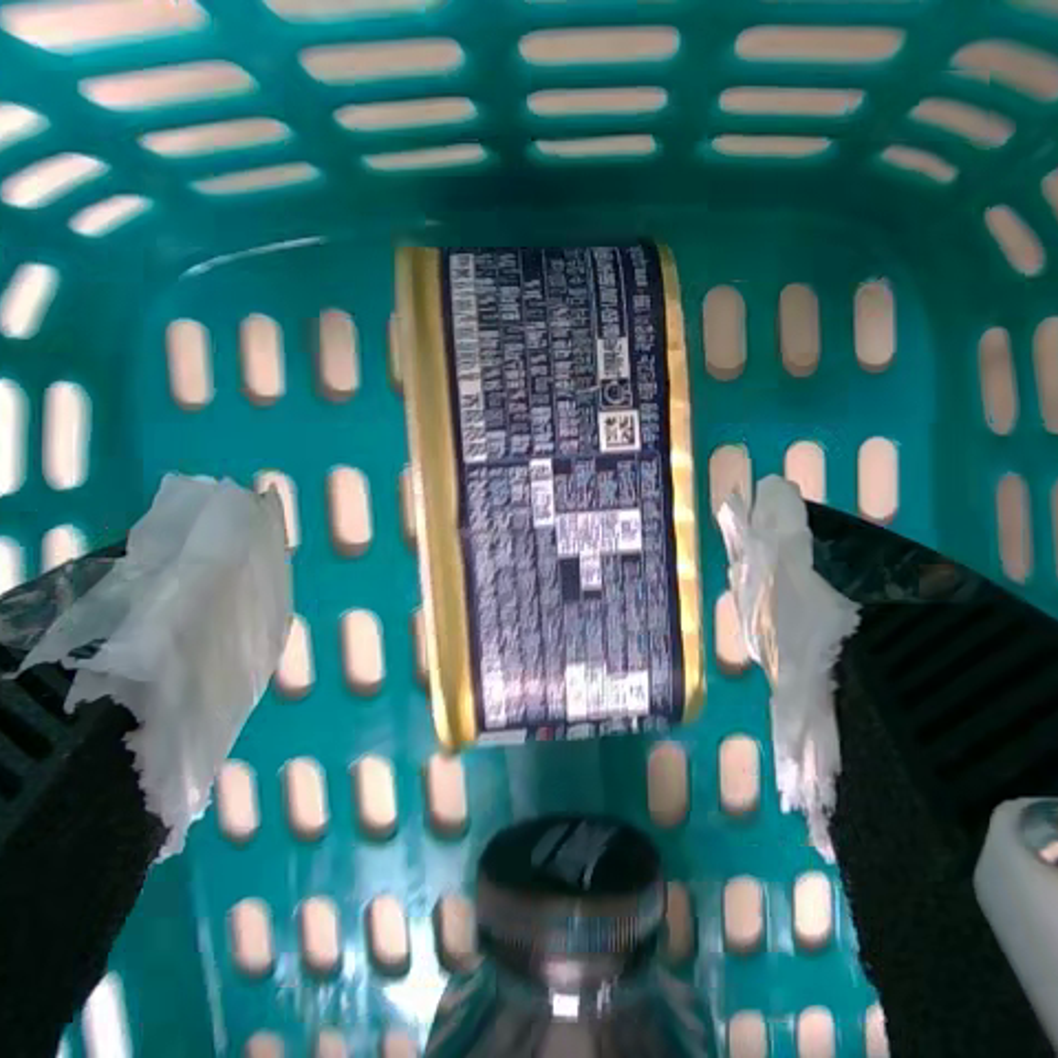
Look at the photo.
**Question:** The dark label @ (558, 373) length, in inches?
**Answer:** About 3.5 inches.

**Question:** How wide do my fingers need to spread to hold the dark label @ (558, 373), in inches?
**Answer:** About 1.5 inches.

**Question:** How far would I have to move to get from the dark label @ (558, 373) to the bottle @ (569, 981) in a straight line, in inches?
**Answer:** About 4.6 inches.

**Question:** Is the dark label @ (558, 373) or is the basket @ (966, 225) the farther one from the camera?
**Answer:** The basket.

**Question:** What's the camera depth reading for the bottle @ (569, 981), in inches?
**Answer:** About 6.5 inches.

